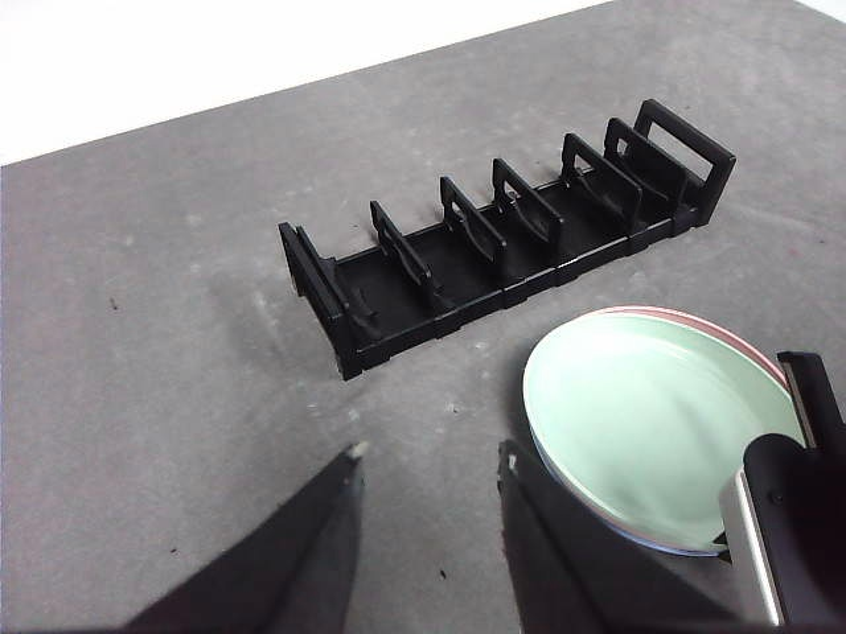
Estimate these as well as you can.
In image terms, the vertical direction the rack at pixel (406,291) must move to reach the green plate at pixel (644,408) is down.
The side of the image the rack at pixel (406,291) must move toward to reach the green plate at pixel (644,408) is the right.
